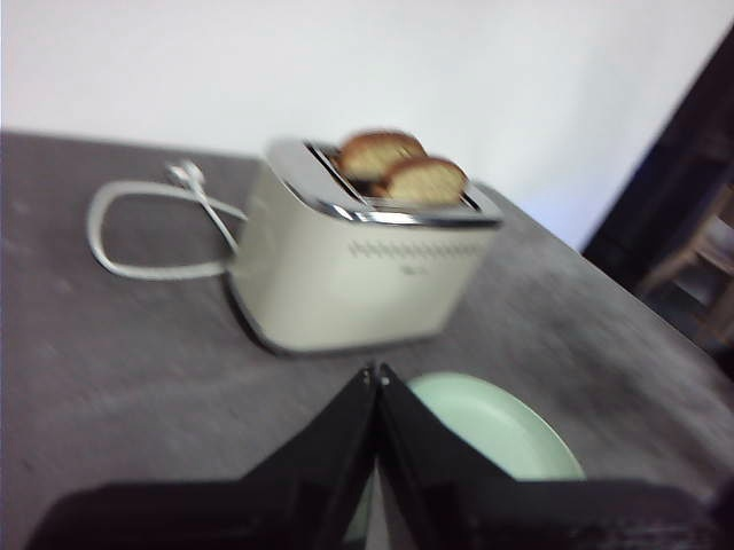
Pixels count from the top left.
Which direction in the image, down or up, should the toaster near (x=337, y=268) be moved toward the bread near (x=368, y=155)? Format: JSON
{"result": "up"}
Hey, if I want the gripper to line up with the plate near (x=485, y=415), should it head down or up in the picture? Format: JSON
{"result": "down"}
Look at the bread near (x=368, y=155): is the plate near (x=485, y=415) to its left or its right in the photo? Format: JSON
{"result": "right"}
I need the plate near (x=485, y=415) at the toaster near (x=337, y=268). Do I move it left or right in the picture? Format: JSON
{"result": "left"}
